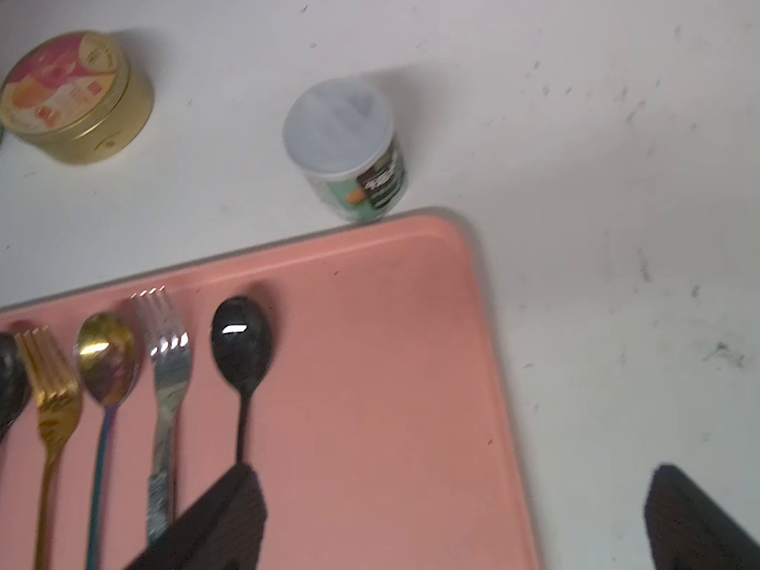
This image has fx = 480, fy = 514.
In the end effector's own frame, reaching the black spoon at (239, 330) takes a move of 0.135 meters to the left, 0.105 meters down and 0.175 meters forward.
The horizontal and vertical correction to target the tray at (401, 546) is 0.029 meters to the left and 0.179 meters down.
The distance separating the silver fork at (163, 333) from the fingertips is 0.299 meters.
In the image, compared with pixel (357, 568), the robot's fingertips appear higher.
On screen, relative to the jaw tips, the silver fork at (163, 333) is higher.
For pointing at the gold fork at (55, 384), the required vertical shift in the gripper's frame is down.
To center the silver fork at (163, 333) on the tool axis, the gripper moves 0.196 meters to the left and 0.120 meters down.
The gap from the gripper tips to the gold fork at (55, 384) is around 0.338 meters.
